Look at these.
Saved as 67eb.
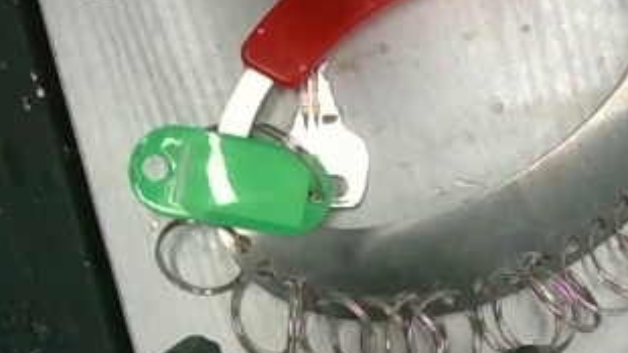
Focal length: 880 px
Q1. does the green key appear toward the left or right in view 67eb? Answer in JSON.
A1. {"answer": "left"}

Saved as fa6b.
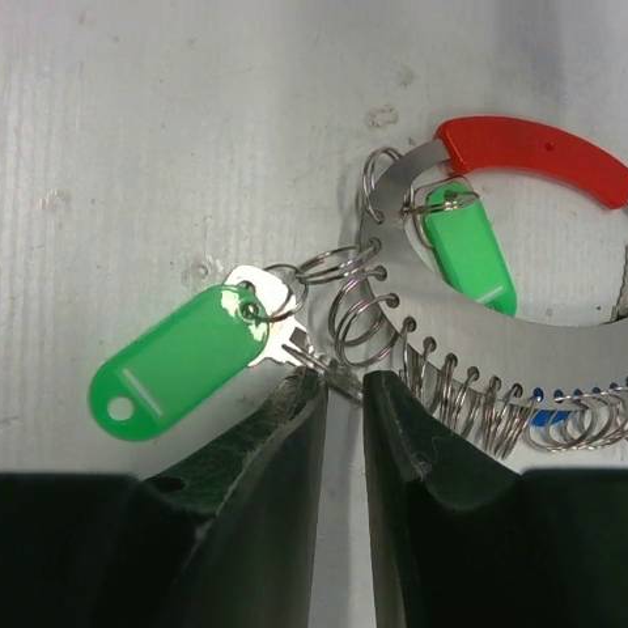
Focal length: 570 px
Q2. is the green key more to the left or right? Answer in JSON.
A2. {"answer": "left"}

